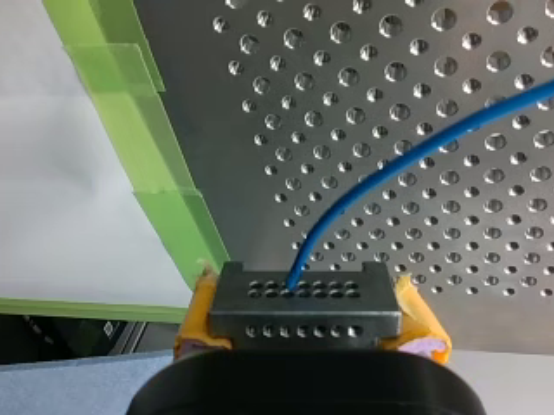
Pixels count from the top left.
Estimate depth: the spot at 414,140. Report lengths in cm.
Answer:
The camera sees the spot at 414,140 at a depth of 24.4 cm.
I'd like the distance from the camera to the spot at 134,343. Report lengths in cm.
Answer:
The estimated depth of the spot at 134,343 from the camera is 95.7 cm.
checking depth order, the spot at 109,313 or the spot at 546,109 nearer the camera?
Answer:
The spot at 109,313 and the spot at 546,109 differ in depth, and the closer of them is the spot at 546,109.
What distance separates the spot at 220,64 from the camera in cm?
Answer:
Along the camera's viewing axis, the spot at 220,64 is 23.9 cm out.
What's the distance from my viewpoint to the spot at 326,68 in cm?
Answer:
The z-distance from the camera to the spot at 326,68 is 22.7 cm.
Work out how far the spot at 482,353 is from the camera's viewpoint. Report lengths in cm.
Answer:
Judging by eye, the spot at 482,353 is 36.2 cm from the camera.
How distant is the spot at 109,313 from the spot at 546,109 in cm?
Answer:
A straight line from the spot at 546,109 to the spot at 109,313 would be 36.3 cm long.
